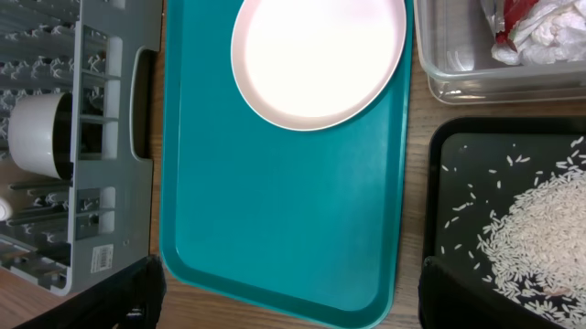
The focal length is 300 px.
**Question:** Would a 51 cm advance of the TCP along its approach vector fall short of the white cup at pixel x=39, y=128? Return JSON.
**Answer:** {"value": false}

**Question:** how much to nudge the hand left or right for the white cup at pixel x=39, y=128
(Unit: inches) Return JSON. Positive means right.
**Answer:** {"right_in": -11.8}

